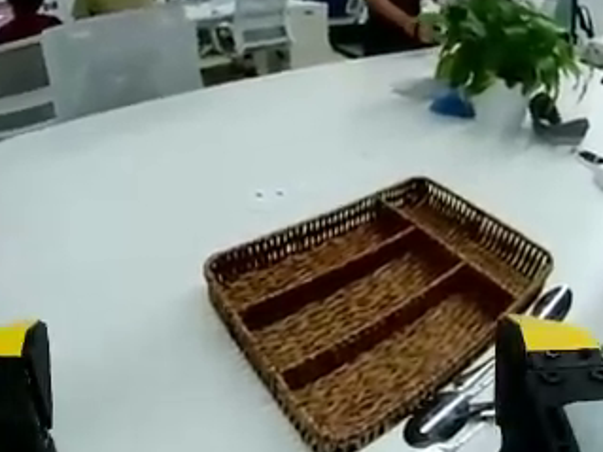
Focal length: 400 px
Along the camera's viewing axis, point (x=84, y=80) is 94.6 cm out.
The scene depth at point (x=541, y=87) is 78.7 cm.
The distance from the camera to point (x=182, y=212) comes out to 56.0 cm.
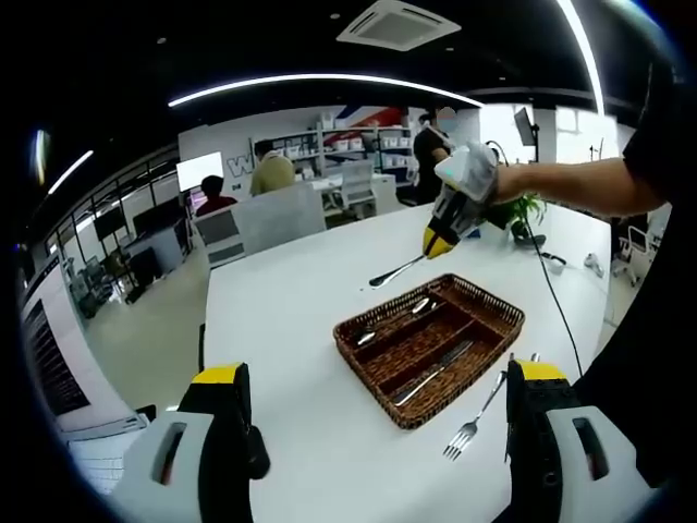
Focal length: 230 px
Along the camera's viewing axis, point (x=478, y=447) is 23.9 cm out.
The scene depth at point (x=321, y=307) is 59.4 cm.
The distance from the camera to point (x=411, y=357) comes out to 42.1 cm.
